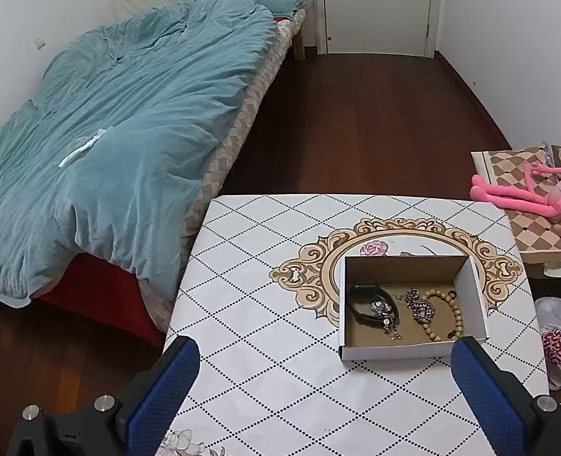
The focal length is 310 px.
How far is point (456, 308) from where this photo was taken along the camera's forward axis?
14.43 inches

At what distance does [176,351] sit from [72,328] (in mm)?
1236

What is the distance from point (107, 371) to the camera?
0.852m

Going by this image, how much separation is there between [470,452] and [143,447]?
390mm

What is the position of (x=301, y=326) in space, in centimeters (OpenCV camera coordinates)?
(2.8, 13.4, 40.3)

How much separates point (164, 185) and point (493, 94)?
5.227 feet

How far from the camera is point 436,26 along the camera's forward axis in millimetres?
1749

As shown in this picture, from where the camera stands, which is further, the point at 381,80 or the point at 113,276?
the point at 381,80

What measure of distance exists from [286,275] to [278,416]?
0.679 ft

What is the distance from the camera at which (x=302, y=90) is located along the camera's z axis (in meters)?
1.757

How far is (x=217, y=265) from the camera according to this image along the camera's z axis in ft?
1.606

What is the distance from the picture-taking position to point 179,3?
146.2 cm

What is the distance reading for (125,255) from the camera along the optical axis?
43.8 cm

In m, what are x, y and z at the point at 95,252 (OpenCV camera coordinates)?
(-0.308, 0.035, 0.439)

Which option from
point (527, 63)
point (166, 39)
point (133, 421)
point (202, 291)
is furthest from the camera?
point (166, 39)

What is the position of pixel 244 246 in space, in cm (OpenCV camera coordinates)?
(-6.1, 3.0, 50.5)

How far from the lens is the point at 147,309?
0.542 metres

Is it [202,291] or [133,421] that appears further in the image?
[202,291]

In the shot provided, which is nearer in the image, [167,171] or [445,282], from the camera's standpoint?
[445,282]

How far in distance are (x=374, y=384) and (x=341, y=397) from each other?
45mm

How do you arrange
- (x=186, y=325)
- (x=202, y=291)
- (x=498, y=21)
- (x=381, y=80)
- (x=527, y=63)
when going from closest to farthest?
(x=186, y=325) < (x=202, y=291) < (x=527, y=63) < (x=498, y=21) < (x=381, y=80)

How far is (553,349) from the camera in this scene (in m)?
0.493

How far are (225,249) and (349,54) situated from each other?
2.237 metres
